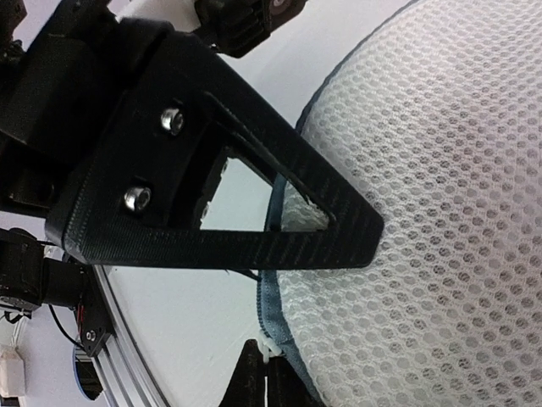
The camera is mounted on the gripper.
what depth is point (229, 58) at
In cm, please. Approximately 35.6 centimeters.
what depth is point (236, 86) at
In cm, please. Approximately 7.0 centimeters.
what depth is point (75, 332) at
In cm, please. Approximately 33.8 centimeters.
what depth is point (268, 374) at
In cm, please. Approximately 7.1 centimeters.
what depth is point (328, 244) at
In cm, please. Approximately 7.4 centimeters.
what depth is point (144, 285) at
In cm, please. Approximately 29.9 centimeters.
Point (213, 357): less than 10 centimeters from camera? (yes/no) No.
